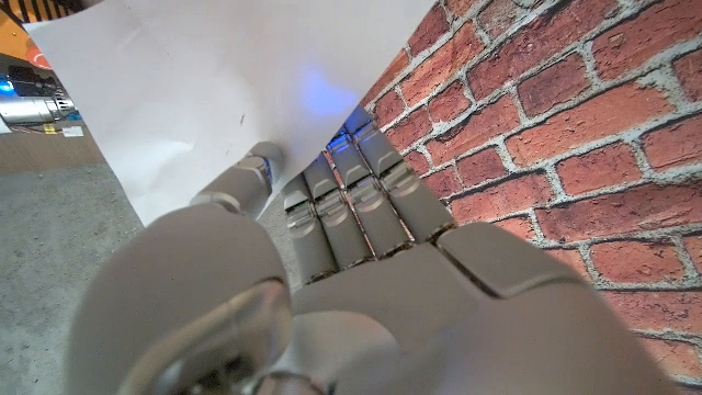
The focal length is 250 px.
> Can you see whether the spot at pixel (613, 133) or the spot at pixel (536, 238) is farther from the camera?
the spot at pixel (536, 238)
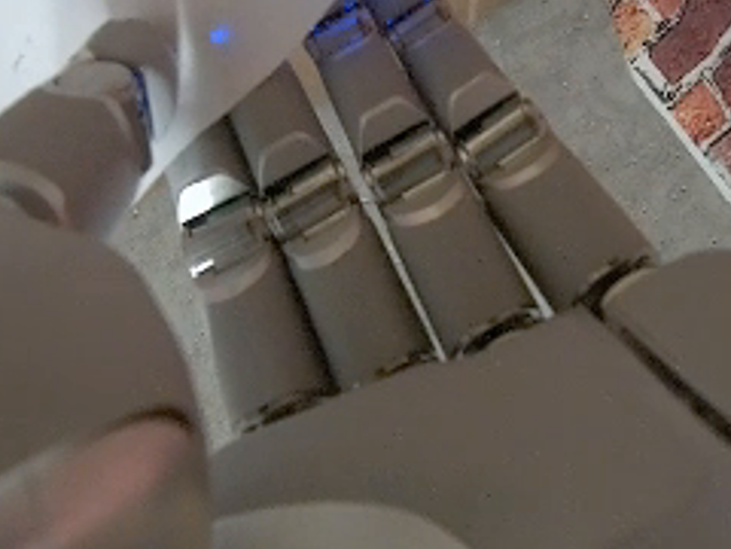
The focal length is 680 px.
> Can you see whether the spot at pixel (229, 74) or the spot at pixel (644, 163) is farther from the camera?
the spot at pixel (644, 163)
